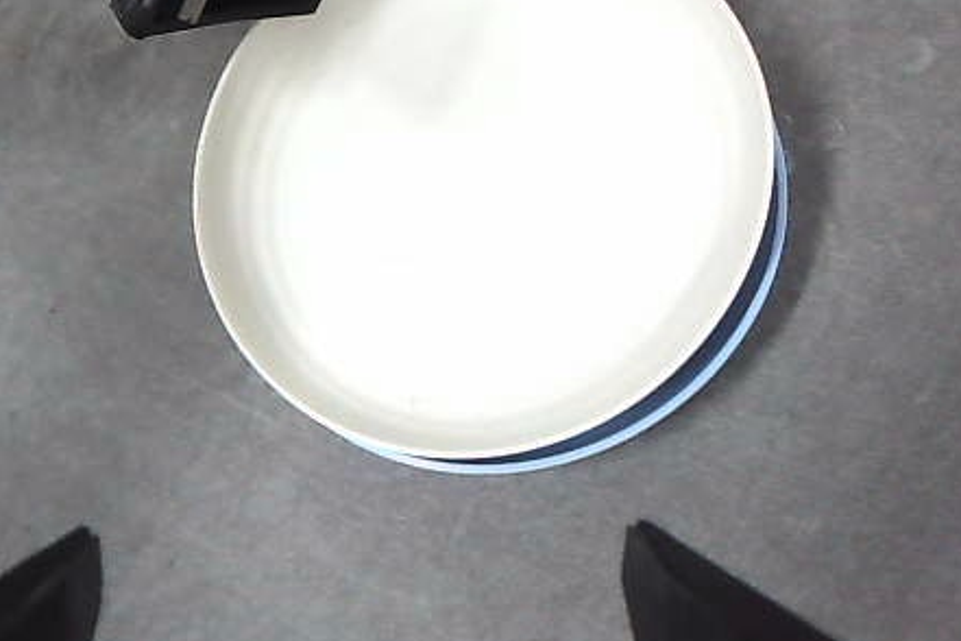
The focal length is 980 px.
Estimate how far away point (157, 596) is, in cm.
37.0
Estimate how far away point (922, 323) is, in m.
0.327
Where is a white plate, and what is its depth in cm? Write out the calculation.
Position in the image: (487, 173)
Endpoints: (202, 266), (771, 108)
Apparent size = sqrt((771 - 202)**2 + (266 - 108)**2) = 591 px
Physical size ~ 21.1 cm
Depth = focal length * physical size / apparent size = 980 * 21.1 / 591 = 35.0 cm
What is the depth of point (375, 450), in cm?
34.4
